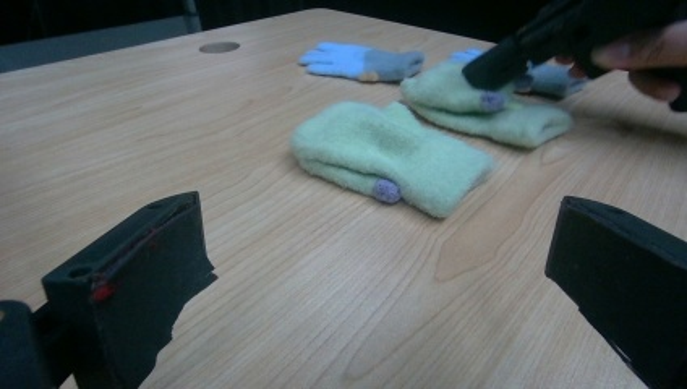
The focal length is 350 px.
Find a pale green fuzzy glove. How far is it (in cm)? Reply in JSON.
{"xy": [363, 146], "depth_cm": 21.1}
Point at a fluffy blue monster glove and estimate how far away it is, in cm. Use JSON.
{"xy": [365, 64], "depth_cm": 35.3}
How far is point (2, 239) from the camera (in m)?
0.177
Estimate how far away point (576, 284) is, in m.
0.079
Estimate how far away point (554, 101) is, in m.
0.308
